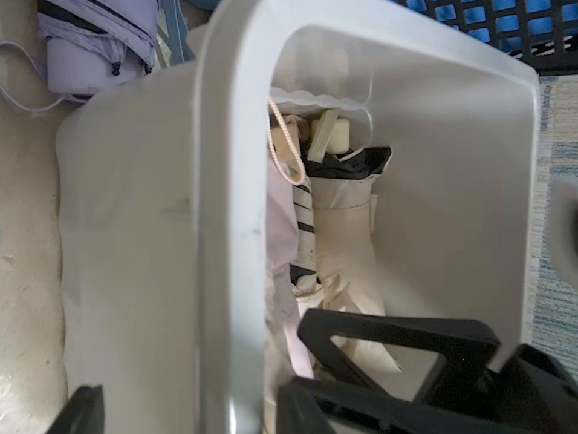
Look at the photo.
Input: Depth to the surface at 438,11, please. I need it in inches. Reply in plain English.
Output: The surface at 438,11 lies at roughly 14.7in from the camera.
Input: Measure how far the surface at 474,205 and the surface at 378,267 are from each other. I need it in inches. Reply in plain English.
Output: Going straight from the surface at 474,205 to the surface at 378,267 covers 3.3in.
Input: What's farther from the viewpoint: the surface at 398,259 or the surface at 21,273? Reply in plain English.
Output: Between the surface at 398,259 and the surface at 21,273, the one lying at greater depth is the surface at 398,259.
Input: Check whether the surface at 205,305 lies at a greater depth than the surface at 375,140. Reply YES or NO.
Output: NO.
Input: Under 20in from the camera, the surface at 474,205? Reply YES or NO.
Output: YES.
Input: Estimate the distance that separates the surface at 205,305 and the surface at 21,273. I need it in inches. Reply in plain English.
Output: In the real scene, the surface at 205,305 and the surface at 21,273 are separated by 5.5in, point to point.
